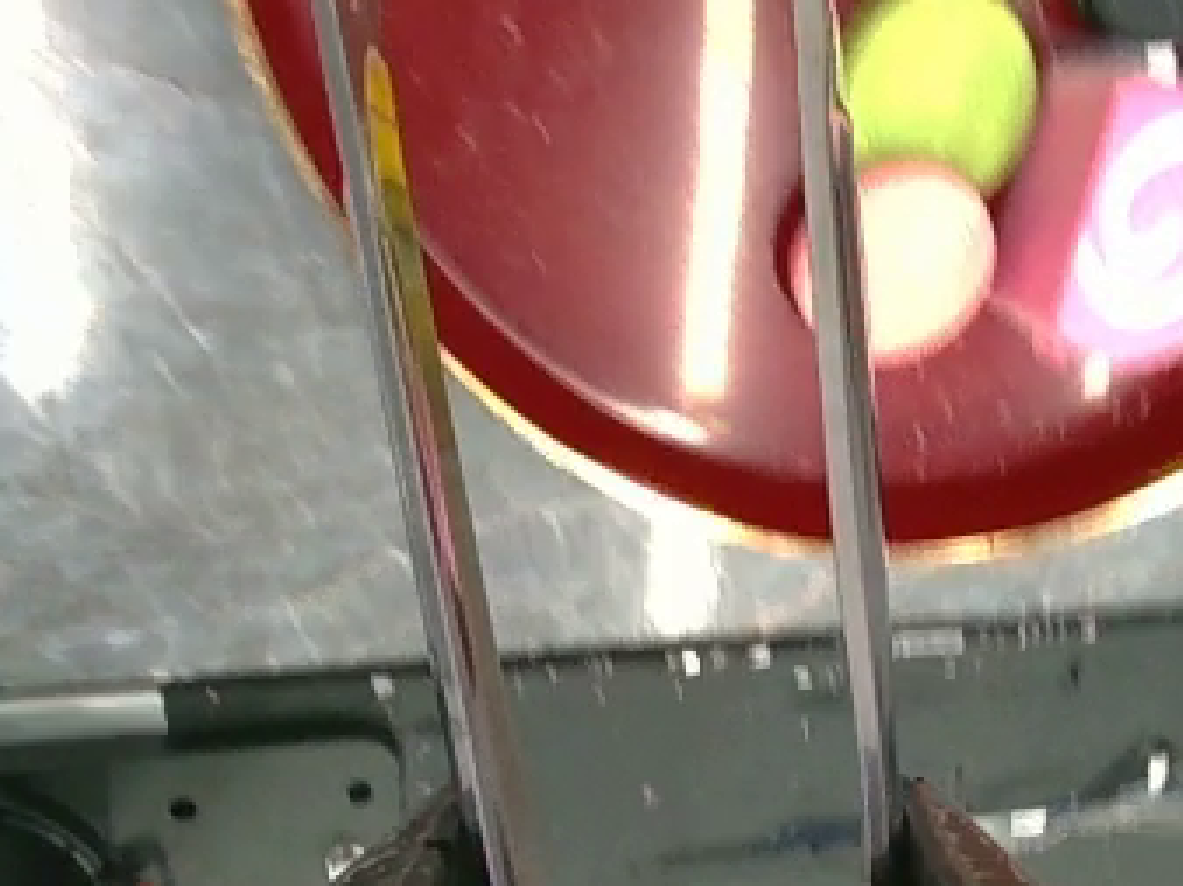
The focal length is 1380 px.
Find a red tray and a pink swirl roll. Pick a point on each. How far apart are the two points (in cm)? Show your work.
Red tray: pixel (603, 243), depth ≈ 28.9 cm
Pink swirl roll: pixel (1142, 208), depth ≈ 28.0 cm
Difference across the image ≈ 11.1 cm
Depth difference = 28.9 − 28.0 = 0.9 cm
Straight-line distance = √(difference across the image² + depth difference²) = √(11.1² + 0.9²) = 11.1 cm
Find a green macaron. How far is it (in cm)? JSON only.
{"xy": [939, 61], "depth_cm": 28.1}
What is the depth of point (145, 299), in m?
0.272
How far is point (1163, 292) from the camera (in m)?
0.291
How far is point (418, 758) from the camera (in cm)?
33.8
